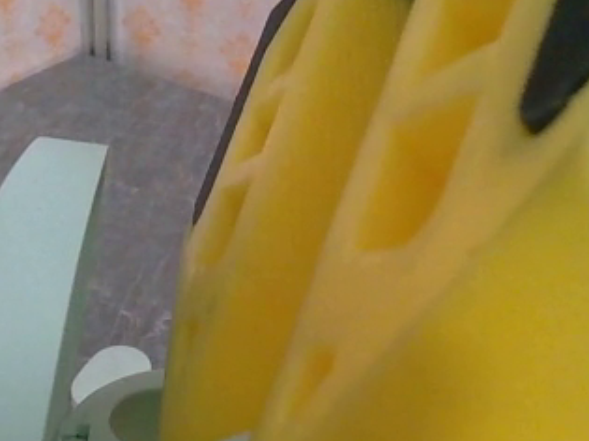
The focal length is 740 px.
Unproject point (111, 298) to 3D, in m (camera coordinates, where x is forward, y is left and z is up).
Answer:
(0.539, 0.138, -0.058)

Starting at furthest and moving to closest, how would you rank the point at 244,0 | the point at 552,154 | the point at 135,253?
the point at 244,0
the point at 135,253
the point at 552,154

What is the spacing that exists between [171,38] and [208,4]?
0.072 metres

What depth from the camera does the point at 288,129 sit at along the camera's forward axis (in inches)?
3.08

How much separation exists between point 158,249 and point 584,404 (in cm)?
57.2

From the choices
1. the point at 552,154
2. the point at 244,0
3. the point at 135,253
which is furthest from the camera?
the point at 244,0

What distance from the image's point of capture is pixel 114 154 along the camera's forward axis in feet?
2.349

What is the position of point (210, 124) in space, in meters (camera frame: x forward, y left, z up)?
(0.795, 0.091, 0.102)

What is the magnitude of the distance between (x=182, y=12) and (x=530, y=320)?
0.897 metres

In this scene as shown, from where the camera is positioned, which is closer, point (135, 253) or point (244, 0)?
point (135, 253)

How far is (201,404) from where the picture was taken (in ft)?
0.221

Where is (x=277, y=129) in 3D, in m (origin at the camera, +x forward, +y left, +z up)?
(0.080, 0.002, 0.010)

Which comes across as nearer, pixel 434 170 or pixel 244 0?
pixel 434 170

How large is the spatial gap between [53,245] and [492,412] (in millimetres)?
40

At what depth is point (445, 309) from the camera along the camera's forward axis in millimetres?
39

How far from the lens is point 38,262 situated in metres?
0.061

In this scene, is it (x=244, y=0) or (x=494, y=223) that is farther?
(x=244, y=0)

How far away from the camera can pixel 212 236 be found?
8.6 cm

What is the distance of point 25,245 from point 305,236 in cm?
2.7

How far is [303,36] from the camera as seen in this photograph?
0.298ft

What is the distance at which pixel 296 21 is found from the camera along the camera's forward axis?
9.5 cm

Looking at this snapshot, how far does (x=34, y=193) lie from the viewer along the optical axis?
6.8 cm

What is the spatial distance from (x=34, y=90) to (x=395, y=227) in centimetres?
83.2
